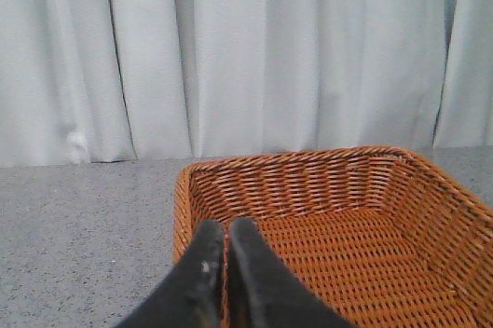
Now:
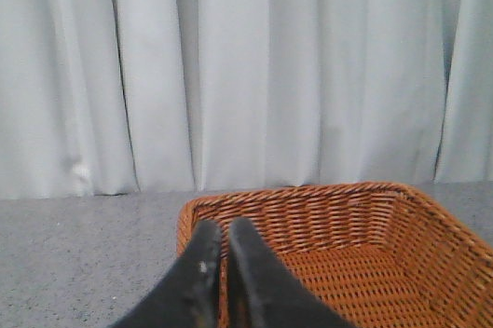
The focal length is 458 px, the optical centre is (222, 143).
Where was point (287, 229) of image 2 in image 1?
[285, 193]
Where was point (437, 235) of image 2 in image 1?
[436, 197]
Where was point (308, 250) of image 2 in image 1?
[305, 213]
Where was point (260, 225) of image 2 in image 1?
[258, 190]
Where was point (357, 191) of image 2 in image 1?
[355, 155]
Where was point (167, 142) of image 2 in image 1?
[164, 108]
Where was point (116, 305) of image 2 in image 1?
[114, 268]
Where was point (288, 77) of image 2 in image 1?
[287, 41]
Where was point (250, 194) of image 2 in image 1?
[247, 159]
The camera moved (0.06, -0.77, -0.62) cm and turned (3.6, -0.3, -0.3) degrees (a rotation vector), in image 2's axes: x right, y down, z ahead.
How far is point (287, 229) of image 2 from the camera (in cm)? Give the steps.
Same point in image 1: (285, 193)
Lens distortion: small
Corrected for the turn = (285, 193) rotated by (-3.6, 0.3, 0.3) degrees = (288, 223)
Shift in y = 223 - 229 = -6 px, too small to triangulate
Depth: about 47.4 cm
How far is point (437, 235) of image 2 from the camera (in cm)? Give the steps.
Same point in image 1: (436, 197)
Lens distortion: small
Corrected for the turn = (436, 197) rotated by (-3.6, 0.3, 0.3) degrees = (441, 228)
Shift in y = 228 - 235 = -7 px, too small to triangulate
Depth: about 40.4 cm
